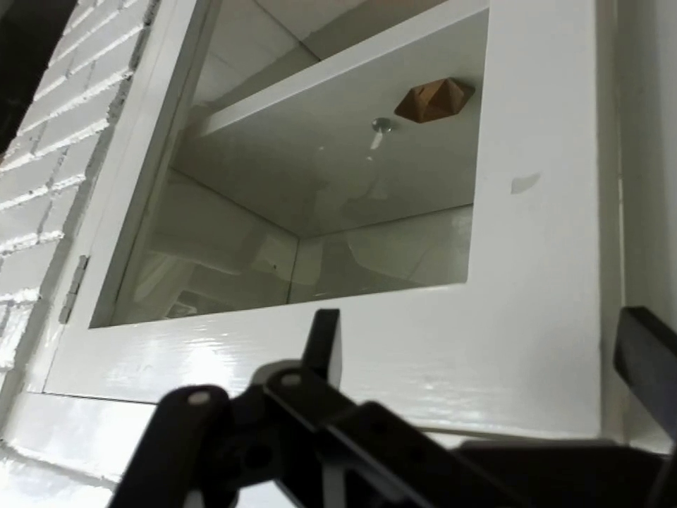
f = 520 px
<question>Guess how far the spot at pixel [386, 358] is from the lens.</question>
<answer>225 millimeters.</answer>
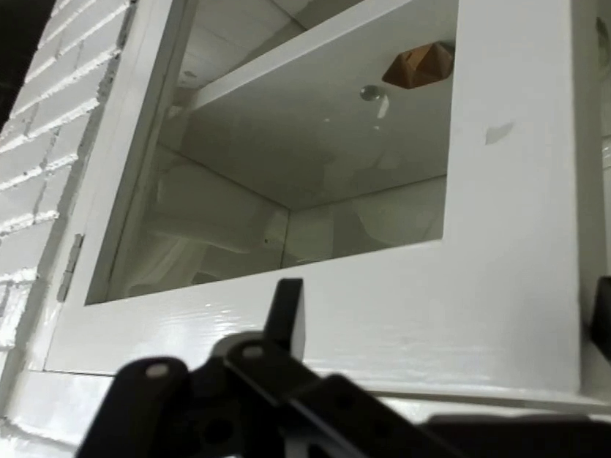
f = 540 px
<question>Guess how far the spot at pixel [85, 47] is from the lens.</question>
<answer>766 millimeters.</answer>
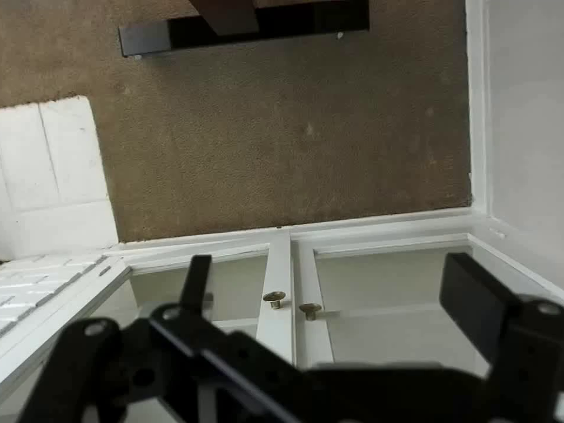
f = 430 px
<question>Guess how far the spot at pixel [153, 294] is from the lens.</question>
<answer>1321 millimeters.</answer>
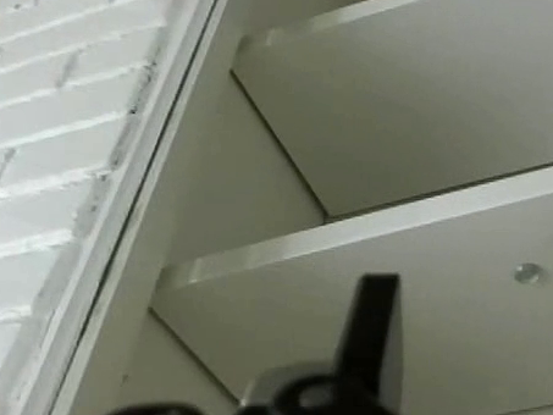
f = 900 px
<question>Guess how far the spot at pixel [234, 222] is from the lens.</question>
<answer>891 millimeters.</answer>
